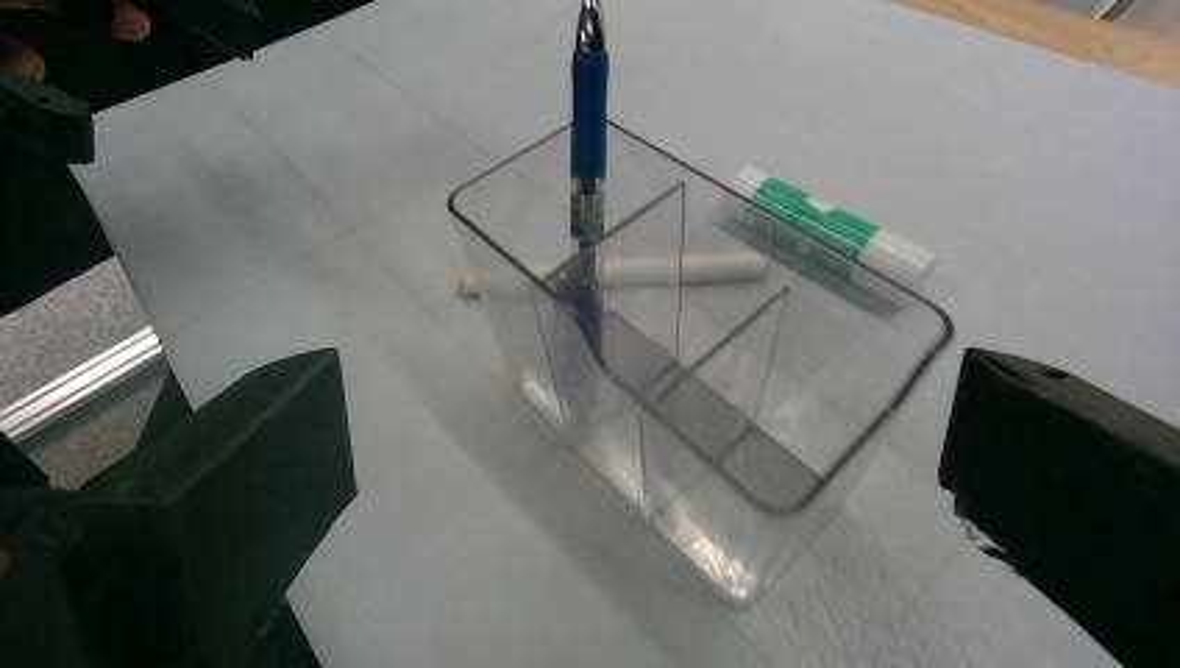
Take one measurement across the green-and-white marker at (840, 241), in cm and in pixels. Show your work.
True size ≈ 8.7 cm
Edges: (741, 193), (921, 281)
Size in the image = √((921 - 741)² + (281 - 193)²) = 200 px
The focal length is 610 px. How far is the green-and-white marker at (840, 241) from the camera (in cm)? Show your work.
Depth = focal length · true size / size in the image = 610 · 8.7 / 200 = 26.5 cm
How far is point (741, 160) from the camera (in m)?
0.334
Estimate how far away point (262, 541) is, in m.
0.067
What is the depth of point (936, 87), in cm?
35.7
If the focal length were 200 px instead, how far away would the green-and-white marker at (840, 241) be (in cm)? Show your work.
Depth = focal length · true size / size in the image = 200 · 8.7 / 200 = 8.7 cm
